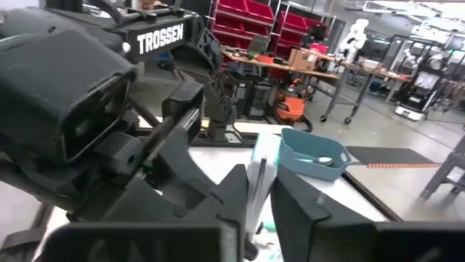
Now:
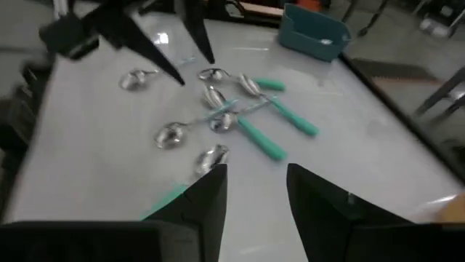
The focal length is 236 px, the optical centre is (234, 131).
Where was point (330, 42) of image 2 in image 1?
[330, 160]
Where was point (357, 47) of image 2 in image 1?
[345, 135]
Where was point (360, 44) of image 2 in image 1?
[346, 132]
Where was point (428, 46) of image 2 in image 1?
[408, 129]
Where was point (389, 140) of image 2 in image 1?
out of view
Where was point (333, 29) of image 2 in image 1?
[330, 147]
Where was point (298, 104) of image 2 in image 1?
hidden
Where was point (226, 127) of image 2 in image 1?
out of view
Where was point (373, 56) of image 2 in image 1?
[362, 142]
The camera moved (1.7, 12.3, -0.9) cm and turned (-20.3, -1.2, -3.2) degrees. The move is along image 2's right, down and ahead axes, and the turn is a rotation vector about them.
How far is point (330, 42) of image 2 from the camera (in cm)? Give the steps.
In image 1: (330, 160)
Lens distortion: small
Without the rotation = (330, 160) rotated by (20.3, 1.2, 3.2) degrees = (338, 81)
Shift in y = 81 - 42 = 39 px
Pixels from centre = 81 - 131 = -50 px
Depth = (focal length * move down - pixels from centre * move ahead) / shift = (236 * 12.3 - (-50) * (-0.9)) / 39 = (2902.8 - 45) / 39 = 2857.8 / 39 = 73.3 cm
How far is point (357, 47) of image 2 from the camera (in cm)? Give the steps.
In image 1: (345, 135)
Lens distortion: small
Without the rotation = (345, 135) rotated by (20.3, 1.2, 3.2) degrees = (359, 55)
Shift in y = 55 - 47 = 8 px, too small to triangulate
Depth ~ 325.8 cm
